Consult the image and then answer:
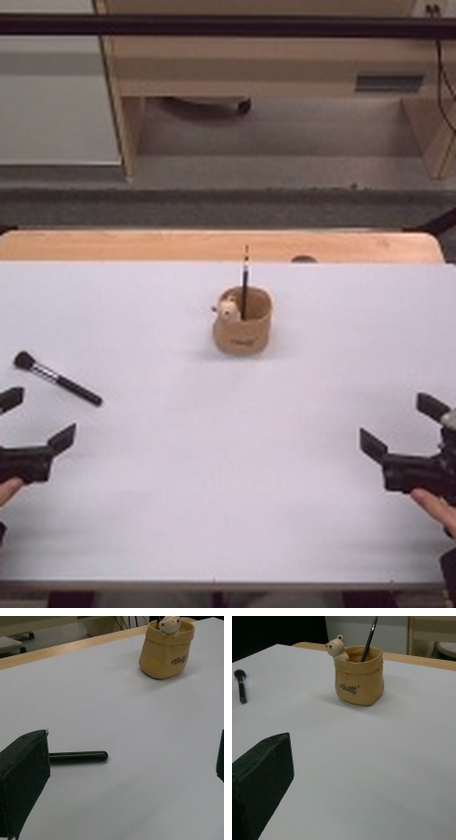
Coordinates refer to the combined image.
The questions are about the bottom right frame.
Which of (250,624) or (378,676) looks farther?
(250,624)

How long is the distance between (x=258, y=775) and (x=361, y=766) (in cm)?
18.1

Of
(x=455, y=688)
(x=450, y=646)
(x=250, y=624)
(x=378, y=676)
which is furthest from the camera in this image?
(x=450, y=646)

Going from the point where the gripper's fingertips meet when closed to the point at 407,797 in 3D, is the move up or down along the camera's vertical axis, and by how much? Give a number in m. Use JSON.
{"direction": "down", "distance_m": 0.063}

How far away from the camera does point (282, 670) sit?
510mm

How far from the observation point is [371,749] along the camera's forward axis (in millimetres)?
262

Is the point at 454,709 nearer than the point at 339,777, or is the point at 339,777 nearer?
the point at 339,777

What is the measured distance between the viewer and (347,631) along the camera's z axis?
165.9 centimetres

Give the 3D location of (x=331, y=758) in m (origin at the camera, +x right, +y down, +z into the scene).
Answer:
(-0.015, 0.039, 0.261)

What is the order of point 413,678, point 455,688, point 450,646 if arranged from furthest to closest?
point 450,646
point 413,678
point 455,688

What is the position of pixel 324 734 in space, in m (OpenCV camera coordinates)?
(-0.028, 0.009, 0.301)

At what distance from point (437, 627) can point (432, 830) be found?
1.45m

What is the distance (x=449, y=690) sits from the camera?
13.27 inches

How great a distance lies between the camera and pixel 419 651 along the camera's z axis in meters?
1.59

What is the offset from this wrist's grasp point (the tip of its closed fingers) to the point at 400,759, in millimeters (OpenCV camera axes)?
(48, 29, 129)

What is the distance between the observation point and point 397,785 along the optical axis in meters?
0.21

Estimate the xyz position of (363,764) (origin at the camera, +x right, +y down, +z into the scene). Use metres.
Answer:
(0.025, 0.044, 0.245)

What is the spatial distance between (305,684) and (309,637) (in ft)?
4.52

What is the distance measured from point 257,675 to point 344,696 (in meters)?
0.28

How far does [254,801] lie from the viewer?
0.226ft

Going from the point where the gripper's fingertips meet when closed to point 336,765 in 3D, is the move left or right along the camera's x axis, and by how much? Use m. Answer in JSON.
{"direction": "left", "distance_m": 0.030}

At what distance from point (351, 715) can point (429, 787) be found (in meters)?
0.17

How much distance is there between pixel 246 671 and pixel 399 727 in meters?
0.43

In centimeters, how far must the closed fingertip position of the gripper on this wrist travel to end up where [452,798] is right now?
13.4

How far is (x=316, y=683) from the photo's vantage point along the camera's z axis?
1.413 feet

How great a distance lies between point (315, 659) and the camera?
1.771 ft

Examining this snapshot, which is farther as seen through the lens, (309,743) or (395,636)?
(395,636)
